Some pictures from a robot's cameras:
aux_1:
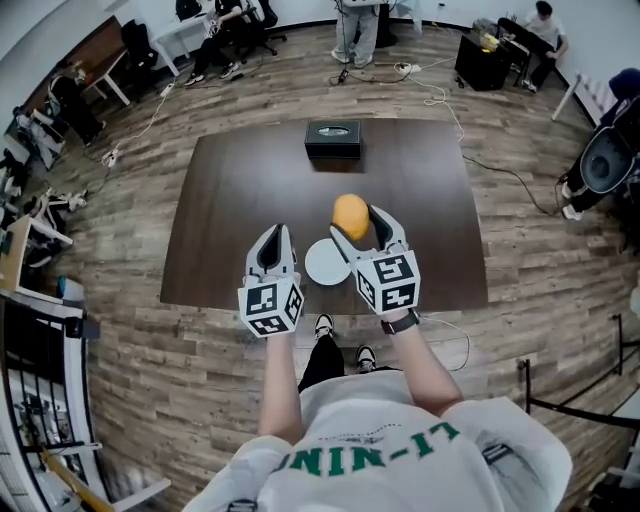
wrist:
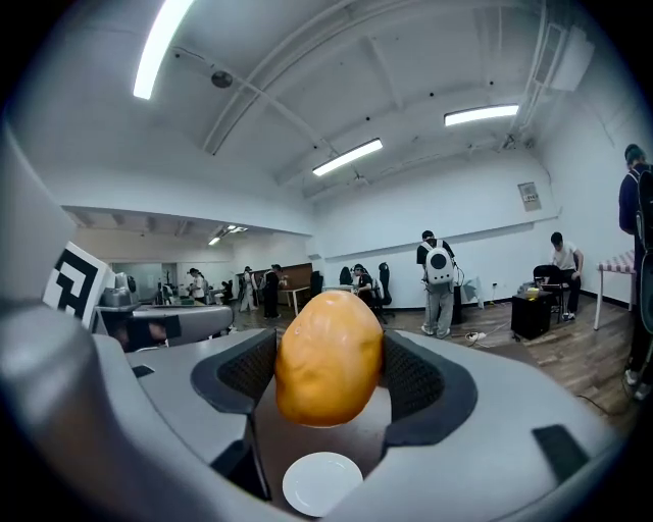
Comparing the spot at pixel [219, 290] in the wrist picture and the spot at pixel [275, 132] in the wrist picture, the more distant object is the spot at pixel [219, 290] in the wrist picture.
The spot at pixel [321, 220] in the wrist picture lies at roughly 15 ft from the camera.
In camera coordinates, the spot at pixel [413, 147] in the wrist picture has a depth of 9 ft.
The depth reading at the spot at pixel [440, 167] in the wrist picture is 9 ft.
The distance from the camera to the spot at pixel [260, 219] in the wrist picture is 10 ft.
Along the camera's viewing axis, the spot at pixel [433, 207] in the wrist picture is 9 ft out.
